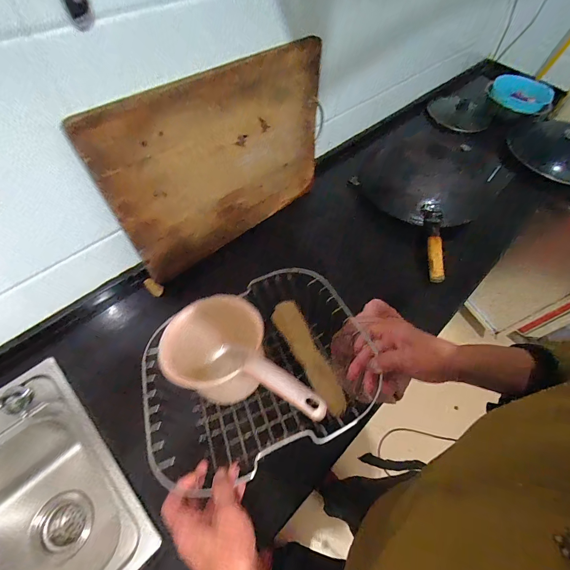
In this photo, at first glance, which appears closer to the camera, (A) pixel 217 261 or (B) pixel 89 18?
(B) pixel 89 18

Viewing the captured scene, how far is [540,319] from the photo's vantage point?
124.3 cm

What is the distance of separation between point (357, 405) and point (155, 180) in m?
0.500

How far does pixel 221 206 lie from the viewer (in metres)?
0.655

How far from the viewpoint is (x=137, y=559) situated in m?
0.428

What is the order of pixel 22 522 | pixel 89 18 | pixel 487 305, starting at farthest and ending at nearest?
pixel 487 305 > pixel 22 522 > pixel 89 18

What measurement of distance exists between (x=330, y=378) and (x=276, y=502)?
0.800 metres

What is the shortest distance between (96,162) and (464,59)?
4.554 feet

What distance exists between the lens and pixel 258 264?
2.813 feet

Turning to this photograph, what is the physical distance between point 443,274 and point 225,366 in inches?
21.21

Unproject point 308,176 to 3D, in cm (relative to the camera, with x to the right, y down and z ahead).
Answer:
(6.5, -30.1, 83.8)

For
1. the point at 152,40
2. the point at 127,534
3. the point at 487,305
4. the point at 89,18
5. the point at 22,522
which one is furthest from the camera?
the point at 487,305

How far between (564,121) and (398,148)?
0.647 metres

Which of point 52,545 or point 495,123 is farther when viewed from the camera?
point 495,123

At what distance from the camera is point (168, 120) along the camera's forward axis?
0.470 meters

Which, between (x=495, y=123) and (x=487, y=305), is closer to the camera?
(x=495, y=123)

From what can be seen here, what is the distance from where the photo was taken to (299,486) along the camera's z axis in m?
1.044

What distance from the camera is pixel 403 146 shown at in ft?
2.815

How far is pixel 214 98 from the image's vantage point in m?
0.496

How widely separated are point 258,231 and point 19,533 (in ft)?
2.661

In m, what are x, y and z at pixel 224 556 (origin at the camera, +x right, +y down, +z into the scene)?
(-0.055, 0.245, 0.273)

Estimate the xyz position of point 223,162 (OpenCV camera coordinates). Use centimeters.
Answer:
(-12.3, -24.4, 60.1)

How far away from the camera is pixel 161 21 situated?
50.4cm
